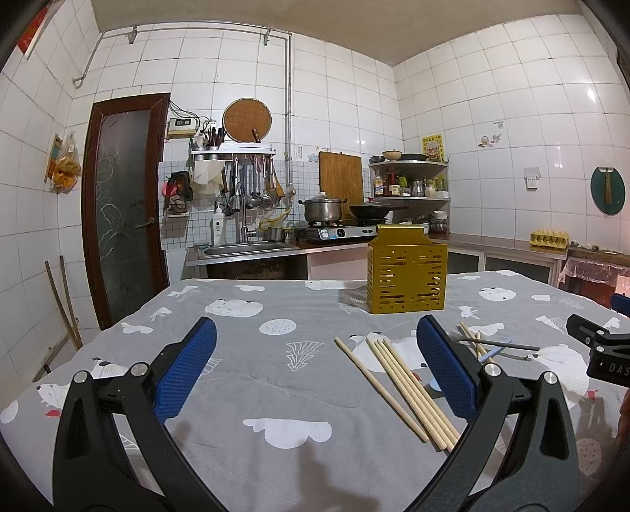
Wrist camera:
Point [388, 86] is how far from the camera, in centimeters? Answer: around 218.6 centimeters
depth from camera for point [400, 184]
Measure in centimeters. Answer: around 206.3 centimeters
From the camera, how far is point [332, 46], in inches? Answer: around 70.9 inches
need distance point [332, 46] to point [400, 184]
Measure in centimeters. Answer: around 159.5 centimeters
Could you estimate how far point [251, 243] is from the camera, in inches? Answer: around 61.2 inches
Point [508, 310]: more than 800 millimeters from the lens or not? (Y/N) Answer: N
